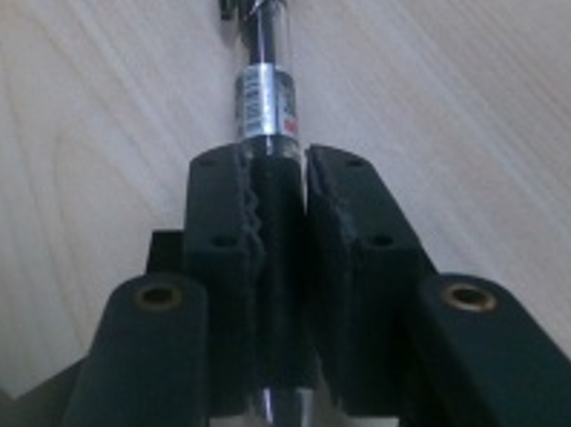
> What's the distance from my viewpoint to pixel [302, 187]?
9.8 cm
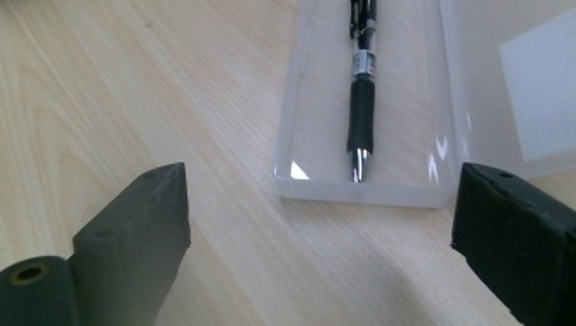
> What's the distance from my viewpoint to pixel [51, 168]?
18.6 cm
